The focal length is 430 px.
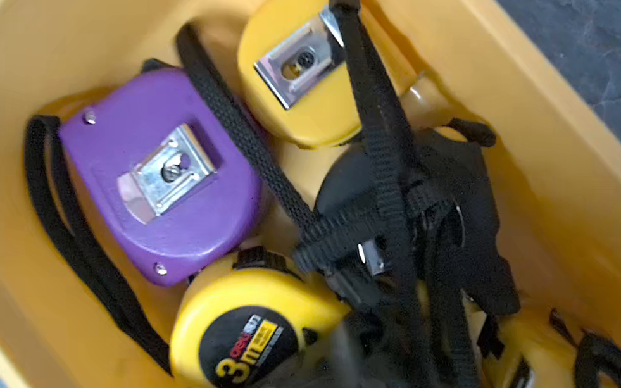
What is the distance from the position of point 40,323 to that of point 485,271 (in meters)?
0.142

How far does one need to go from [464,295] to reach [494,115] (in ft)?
0.173

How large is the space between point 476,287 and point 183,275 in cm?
10.2

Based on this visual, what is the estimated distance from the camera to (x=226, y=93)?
15.0cm

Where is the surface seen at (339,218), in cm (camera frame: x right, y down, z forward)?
(0.9, 0.7, 13.2)

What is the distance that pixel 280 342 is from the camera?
0.502ft

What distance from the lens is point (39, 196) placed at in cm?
16.1

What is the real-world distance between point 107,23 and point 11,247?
0.080 metres

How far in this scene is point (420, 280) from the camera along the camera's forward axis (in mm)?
127

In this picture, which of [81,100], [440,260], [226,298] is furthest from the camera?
[81,100]

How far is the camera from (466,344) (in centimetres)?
12.2

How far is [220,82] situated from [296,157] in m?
0.038

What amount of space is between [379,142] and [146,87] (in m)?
0.087

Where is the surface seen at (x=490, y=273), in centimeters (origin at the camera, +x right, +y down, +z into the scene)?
(5.6, 2.3, 13.1)

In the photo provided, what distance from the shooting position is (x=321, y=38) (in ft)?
0.482

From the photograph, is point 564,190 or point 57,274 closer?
point 564,190

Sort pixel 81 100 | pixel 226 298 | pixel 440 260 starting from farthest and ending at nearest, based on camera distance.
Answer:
pixel 81 100
pixel 226 298
pixel 440 260

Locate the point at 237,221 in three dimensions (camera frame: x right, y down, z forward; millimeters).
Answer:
(-26, 9, 152)

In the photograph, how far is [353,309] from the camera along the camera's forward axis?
139mm

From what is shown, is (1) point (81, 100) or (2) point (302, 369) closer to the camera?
(2) point (302, 369)

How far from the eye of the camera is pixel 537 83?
10.2cm

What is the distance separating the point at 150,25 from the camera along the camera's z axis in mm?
172

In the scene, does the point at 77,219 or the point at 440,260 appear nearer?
the point at 440,260
